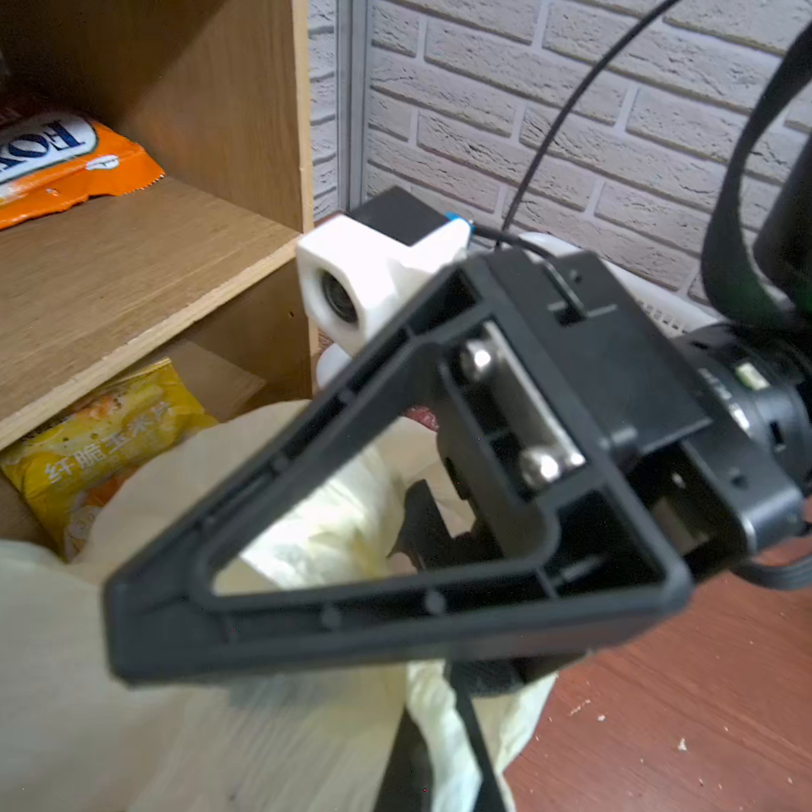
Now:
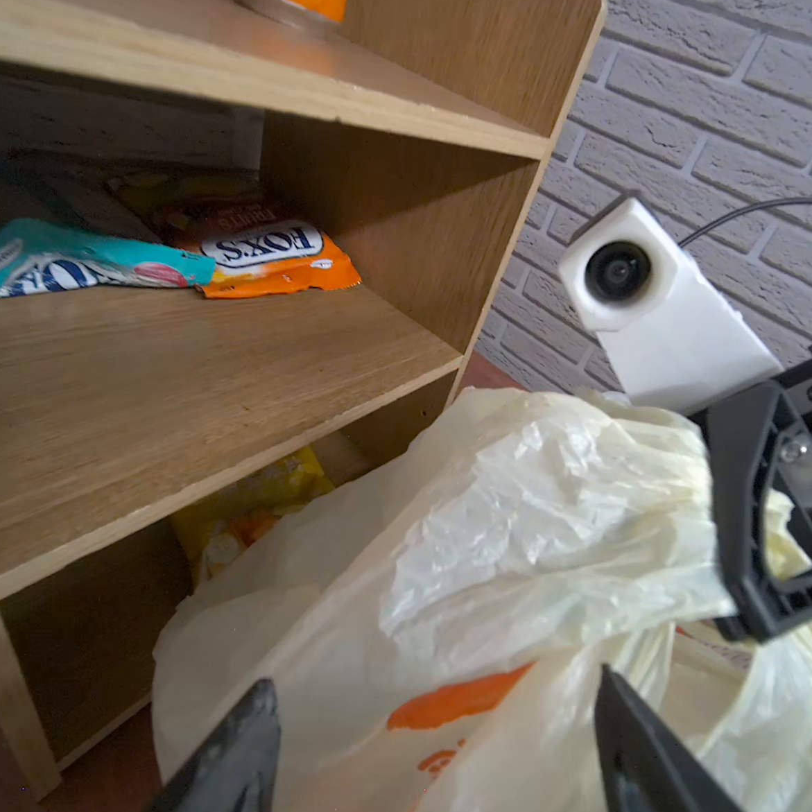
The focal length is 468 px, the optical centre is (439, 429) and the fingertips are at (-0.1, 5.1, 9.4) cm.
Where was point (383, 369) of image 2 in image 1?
[190, 275]
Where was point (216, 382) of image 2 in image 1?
out of view
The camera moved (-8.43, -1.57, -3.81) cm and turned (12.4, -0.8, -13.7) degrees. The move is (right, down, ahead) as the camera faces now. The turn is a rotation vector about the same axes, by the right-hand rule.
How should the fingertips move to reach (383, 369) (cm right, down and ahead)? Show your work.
Match in image 1: (190, 275)
Lens distortion: small
With the camera's turn undone = (190, 275) rotated by (-12.4, 0.8, 13.7) degrees = (241, 332)
Shift in x = 241 - 383 = -142 px
Pixels from centre = 241 - 439 = -198 px
Depth = (focal length * move right - pixels from centre * move ahead) / shift = (468 * (-8.43) - (-198) * (-3.81)) / (-142) = (-3945.24 - 754.38) / (-142) = -4699.62 / (-142) = 33.1 cm
Right of the camera ≈ -4.0 cm
Down from the camera ≈ -4.0 cm
From the fingertips = (right, down, depth) - fingertips = (-4.0, -4.0, 33.1) - (-0.1, 5.1, 9.4) = (-3.9, -9.1, 23.7) cm
If I closed now, would that point be between the fingertips? no
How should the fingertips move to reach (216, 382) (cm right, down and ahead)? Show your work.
Match in image 1: out of view, so can't triangulate
Depth by eye ≈ 25.8 cm
Right of the camera ≈ -12.3 cm
Down from the camera ≈ -2.4 cm
From the fingertips = (right, down, depth) - fingertips = (-12.3, -2.4, 25.8) - (-0.1, 5.1, 9.4) = (-12.2, -7.5, 16.4) cm
If I closed now, would that point be between the fingertips? no
